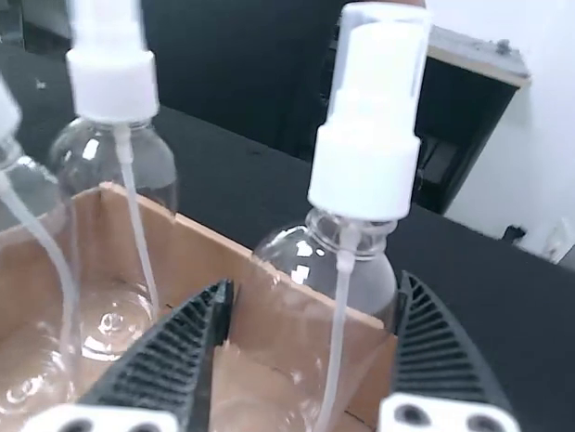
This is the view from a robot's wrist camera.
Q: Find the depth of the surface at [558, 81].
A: 1221 millimeters.
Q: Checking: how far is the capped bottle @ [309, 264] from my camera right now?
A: 103 millimeters.
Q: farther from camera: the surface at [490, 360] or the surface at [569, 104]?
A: The surface at [569, 104].
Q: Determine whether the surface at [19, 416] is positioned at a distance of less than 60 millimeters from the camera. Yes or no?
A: No.
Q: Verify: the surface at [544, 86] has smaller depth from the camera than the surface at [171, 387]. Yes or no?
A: No.
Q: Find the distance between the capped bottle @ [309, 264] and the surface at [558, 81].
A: 1421 millimeters.
